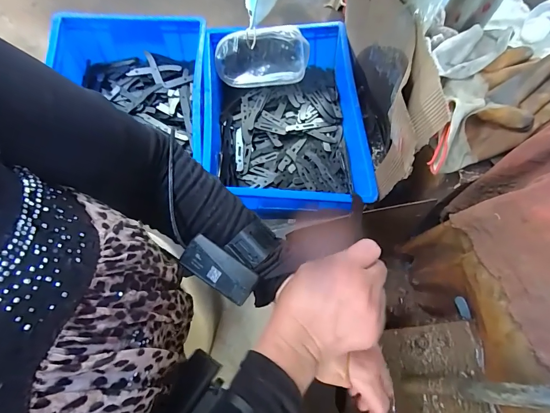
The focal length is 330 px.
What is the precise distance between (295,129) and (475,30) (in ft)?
1.150

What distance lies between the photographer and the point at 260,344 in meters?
0.270

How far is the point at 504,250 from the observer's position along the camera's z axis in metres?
0.336

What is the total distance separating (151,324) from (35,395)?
0.071 meters

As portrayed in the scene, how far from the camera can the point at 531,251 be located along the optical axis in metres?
0.316

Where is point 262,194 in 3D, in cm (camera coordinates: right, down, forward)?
(-2.0, -1.9, 55.0)

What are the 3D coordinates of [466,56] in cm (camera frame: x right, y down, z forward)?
(25.9, -20.1, 44.1)

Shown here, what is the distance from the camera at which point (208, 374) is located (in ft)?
0.886

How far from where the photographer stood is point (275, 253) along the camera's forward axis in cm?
31.8

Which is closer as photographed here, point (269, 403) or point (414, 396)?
point (269, 403)

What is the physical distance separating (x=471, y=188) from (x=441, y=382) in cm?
25.7

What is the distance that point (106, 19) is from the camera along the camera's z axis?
71.3 cm

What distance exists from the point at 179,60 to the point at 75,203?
0.662m

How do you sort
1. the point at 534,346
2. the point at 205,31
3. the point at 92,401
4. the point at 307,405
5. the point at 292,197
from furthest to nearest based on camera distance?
the point at 205,31
the point at 292,197
the point at 307,405
the point at 534,346
the point at 92,401

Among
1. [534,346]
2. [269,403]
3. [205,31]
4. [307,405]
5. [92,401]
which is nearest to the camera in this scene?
[92,401]

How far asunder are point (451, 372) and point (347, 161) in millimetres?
399

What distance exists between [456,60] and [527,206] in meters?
0.232

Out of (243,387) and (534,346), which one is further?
(534,346)

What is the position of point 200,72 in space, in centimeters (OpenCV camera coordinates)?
(-14.5, -26.2, 66.2)

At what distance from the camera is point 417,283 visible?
57.2 cm

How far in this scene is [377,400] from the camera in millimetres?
299

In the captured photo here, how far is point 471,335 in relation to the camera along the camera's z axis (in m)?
0.387

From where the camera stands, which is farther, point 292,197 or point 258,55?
point 258,55
